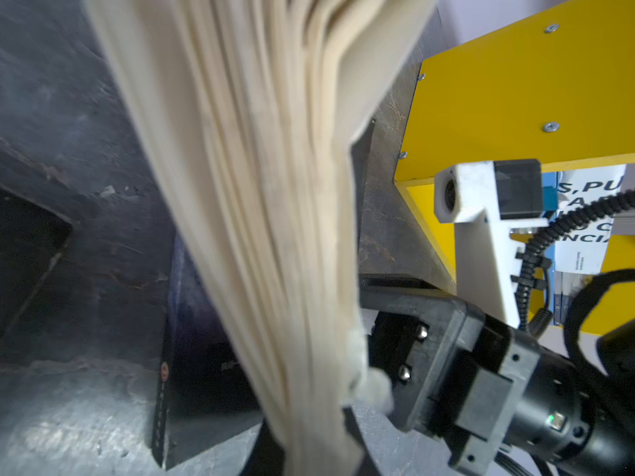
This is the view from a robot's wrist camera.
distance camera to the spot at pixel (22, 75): 9.0cm
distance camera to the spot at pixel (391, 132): 32.2cm
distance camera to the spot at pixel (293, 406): 6.8cm
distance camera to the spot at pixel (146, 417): 12.4cm
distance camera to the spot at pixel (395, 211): 33.3cm
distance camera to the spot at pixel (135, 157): 11.9cm
